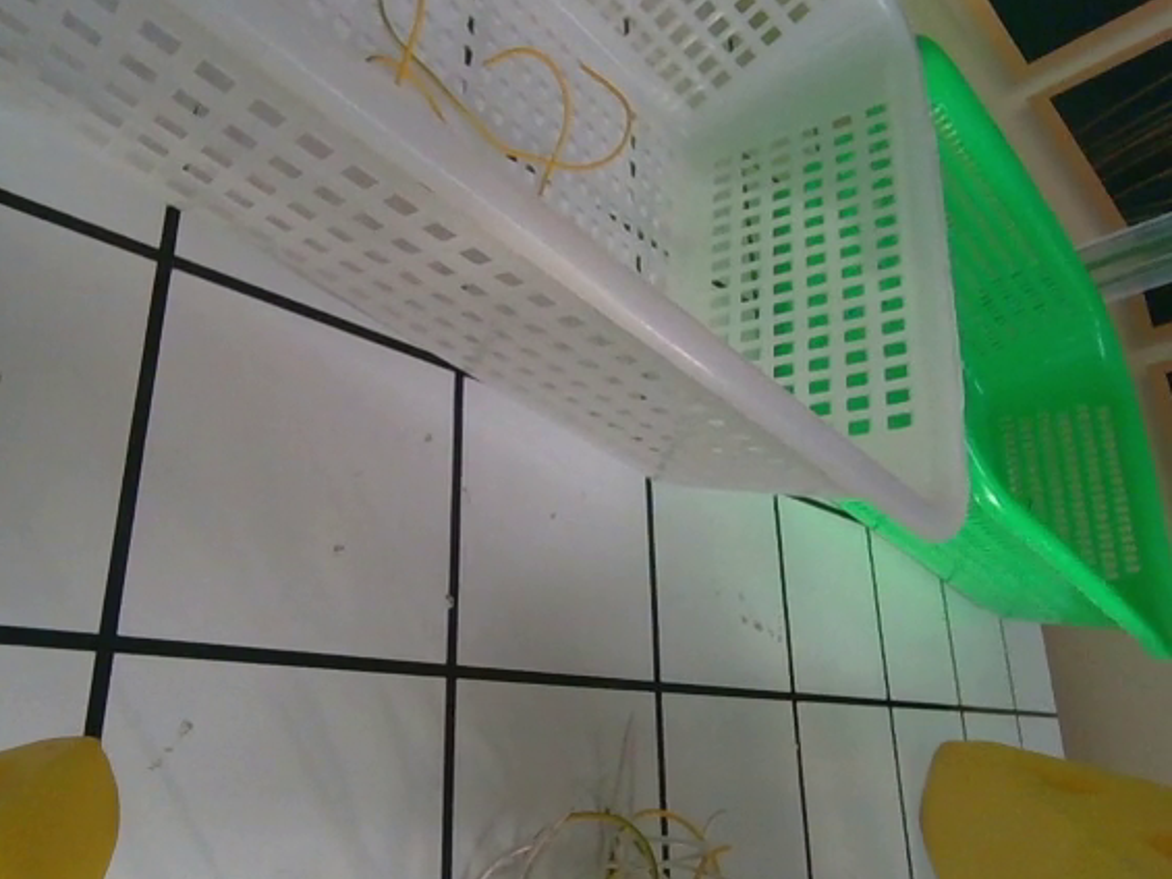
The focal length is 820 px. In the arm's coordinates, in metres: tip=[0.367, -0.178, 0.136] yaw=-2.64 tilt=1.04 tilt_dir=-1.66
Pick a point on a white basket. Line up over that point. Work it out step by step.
White basket: pixel (764, 222)
Where the gripper would land: (118, 773)
Error right in the image ≈ 0.225 m
Error up in the image ≈ 0.234 m
Image right, in the arm's axes = (cos(yaw), sin(yaw)) = (cos(-2.64), sin(-2.64)) = (-0.877, -0.481)
Image up, in the arm's axes = (-sin(yaw), cos(yaw)) = (0.481, -0.877)
Move = error right * image right + error up * image up = 0.225 * (-0.877, -0.481) + 0.234 * (0.481, -0.877) = (-0.085, -0.313) m
New position = tip + move = (0.367, -0.178) + (-0.085, -0.313) = (0.282, -0.491) m
Distance to move = sqrt((-0.085)^2 + (-0.313)^2) = 0.324 m
Lined up already (within 0.02 m)? 0.324 >= 0.02, so no
